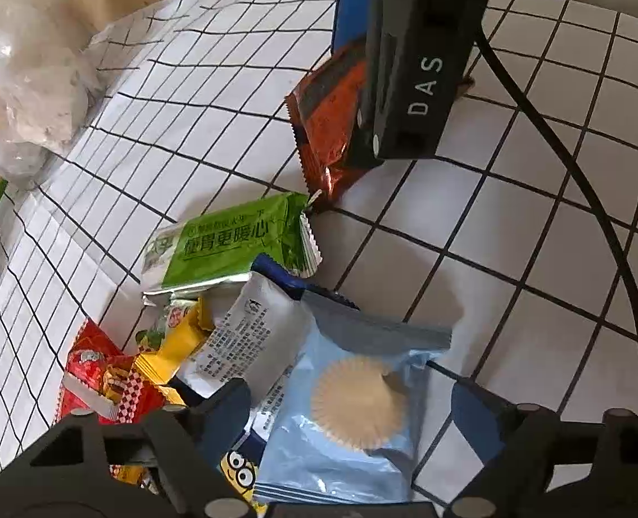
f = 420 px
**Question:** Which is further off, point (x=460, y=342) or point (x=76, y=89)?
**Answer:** Point (x=76, y=89).

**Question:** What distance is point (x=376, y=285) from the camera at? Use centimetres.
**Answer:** 19.2 centimeters.

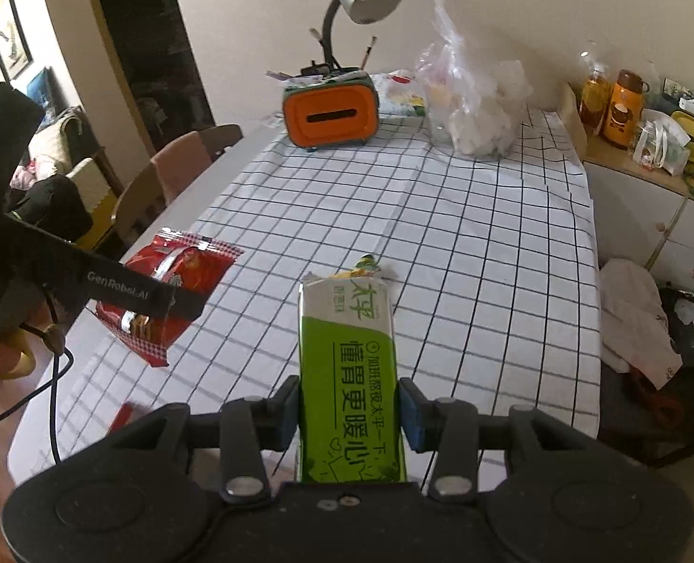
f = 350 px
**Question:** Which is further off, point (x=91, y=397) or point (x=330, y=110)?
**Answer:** Point (x=330, y=110).

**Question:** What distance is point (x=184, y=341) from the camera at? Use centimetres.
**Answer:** 43.6 centimeters.

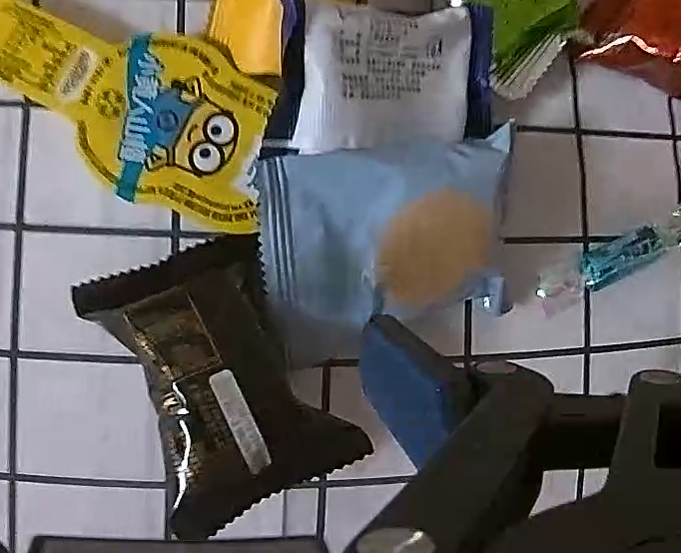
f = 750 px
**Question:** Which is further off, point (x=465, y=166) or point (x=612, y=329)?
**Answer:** Point (x=612, y=329).

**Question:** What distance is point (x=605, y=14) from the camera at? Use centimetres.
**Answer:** 25.0 centimeters.

